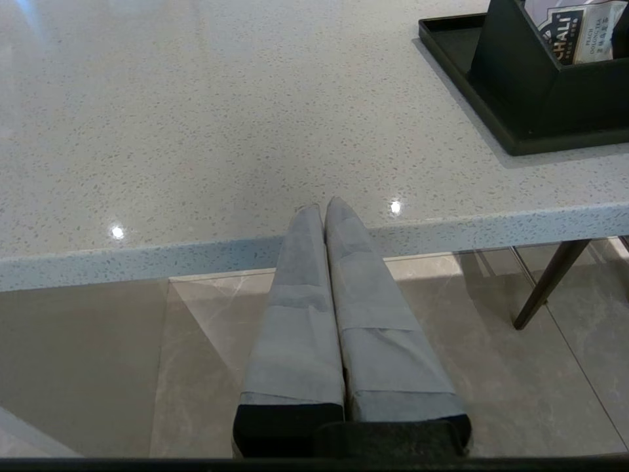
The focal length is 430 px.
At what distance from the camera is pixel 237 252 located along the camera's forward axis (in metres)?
0.323

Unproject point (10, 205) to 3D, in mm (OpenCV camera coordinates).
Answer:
(-258, -26, 343)

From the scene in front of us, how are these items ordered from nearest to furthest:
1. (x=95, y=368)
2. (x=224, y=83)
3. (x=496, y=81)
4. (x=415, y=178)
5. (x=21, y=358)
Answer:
(x=415, y=178)
(x=496, y=81)
(x=224, y=83)
(x=21, y=358)
(x=95, y=368)

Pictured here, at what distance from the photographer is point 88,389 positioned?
74.9 centimetres

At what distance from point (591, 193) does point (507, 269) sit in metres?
1.104

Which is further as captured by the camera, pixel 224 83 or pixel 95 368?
pixel 95 368

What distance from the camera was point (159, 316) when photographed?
121.6 centimetres

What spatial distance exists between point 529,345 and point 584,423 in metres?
0.216

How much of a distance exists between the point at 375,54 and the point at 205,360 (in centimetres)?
99.1

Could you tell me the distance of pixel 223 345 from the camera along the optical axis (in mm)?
1246

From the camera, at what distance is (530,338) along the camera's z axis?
1.232 m

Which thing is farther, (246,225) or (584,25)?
(584,25)

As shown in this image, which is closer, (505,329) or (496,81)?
(496,81)

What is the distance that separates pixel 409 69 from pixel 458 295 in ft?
3.204

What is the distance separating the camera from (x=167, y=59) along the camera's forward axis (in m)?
0.504

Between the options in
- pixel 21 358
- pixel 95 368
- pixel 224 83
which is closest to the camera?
pixel 224 83

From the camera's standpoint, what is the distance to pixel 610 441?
1.069 meters

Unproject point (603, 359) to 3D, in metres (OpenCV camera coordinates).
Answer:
(0.768, 0.331, 1.193)

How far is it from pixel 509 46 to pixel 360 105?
0.455ft

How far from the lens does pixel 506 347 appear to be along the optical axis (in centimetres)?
121.5

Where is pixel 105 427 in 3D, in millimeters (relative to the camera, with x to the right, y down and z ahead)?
(-411, 374, 800)

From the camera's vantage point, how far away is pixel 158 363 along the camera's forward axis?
3.787ft

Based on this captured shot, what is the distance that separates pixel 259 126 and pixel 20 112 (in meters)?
0.261
